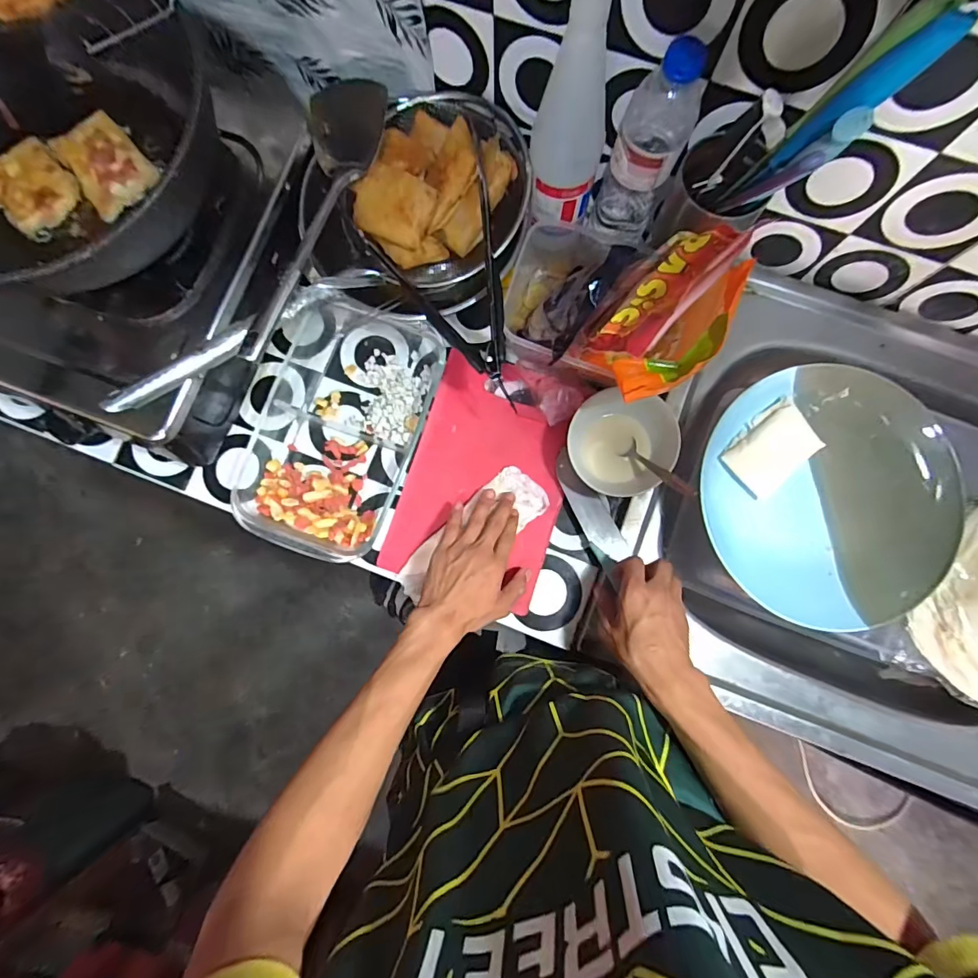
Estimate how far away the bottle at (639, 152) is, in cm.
44.4
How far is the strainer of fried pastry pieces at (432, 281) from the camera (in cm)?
49.1
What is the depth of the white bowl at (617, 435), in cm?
50.5
